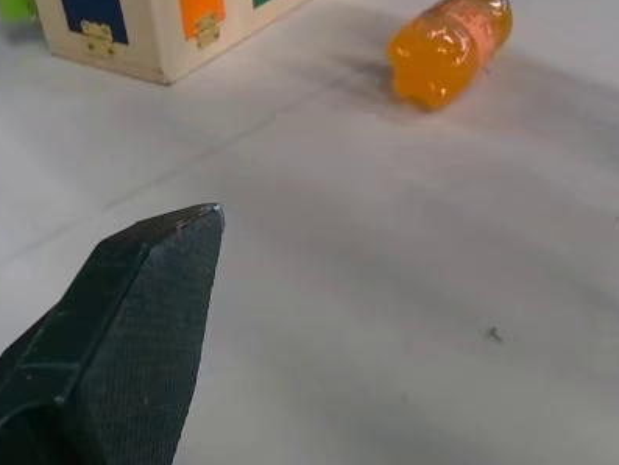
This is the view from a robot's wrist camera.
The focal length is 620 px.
**Question:** How far does the bottle at (x=449, y=47) lie from the point of view of this shot?
**Answer:** Looks like 34.4 cm.

**Question:** How far does pixel (x=105, y=113) lie from the point of view of this shot?
**Answer:** Looks like 38.4 cm.

**Question:** How far does pixel (x=52, y=72) lie from the point of view of this shot?
**Answer:** Looks like 43.1 cm.

**Question:** How far does pixel (x=488, y=149) lie from the point of view of this shot?
**Answer:** Looks like 33.2 cm.

